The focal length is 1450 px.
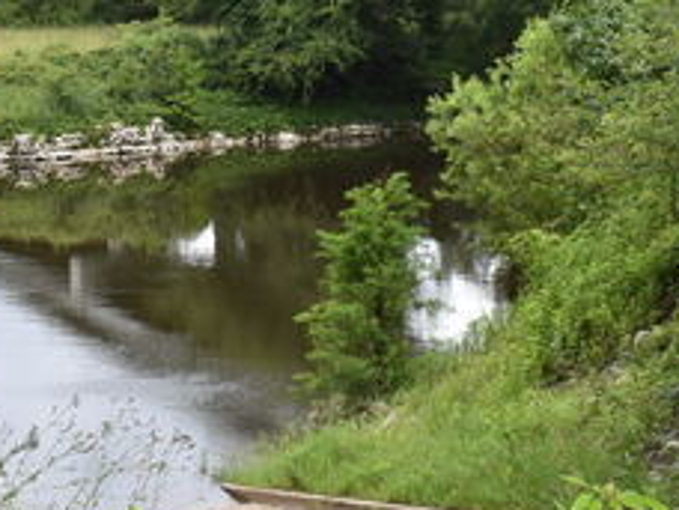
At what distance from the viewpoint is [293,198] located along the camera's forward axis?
1136 inches

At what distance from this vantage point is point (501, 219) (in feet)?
57.4

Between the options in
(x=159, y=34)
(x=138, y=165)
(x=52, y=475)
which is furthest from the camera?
(x=159, y=34)

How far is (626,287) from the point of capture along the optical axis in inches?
484

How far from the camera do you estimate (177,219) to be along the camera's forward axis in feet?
87.9

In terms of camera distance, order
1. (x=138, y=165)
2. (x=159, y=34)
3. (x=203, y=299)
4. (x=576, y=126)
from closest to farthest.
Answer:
1. (x=576, y=126)
2. (x=203, y=299)
3. (x=138, y=165)
4. (x=159, y=34)

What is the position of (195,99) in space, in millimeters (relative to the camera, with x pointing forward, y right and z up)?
(40203, -3997, 4303)

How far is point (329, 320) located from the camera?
553 inches

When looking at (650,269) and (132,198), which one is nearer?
(650,269)

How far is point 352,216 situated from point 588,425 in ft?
13.6

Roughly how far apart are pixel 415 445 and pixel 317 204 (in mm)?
17106

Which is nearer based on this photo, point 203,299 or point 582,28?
point 582,28

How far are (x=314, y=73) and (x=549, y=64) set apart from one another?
2392 cm

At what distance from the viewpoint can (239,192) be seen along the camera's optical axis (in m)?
30.1

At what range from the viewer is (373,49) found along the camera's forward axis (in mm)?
42332

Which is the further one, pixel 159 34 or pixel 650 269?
pixel 159 34

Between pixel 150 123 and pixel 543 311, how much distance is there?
27.5m

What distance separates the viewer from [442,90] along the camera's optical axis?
42181mm

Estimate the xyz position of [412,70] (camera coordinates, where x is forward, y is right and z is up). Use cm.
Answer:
(4295, 213, 542)

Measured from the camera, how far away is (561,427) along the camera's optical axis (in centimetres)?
1047

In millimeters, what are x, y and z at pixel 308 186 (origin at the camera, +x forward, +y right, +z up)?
(30467, -653, 1429)

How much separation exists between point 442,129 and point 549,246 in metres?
4.92

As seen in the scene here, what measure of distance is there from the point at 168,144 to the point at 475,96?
843 inches
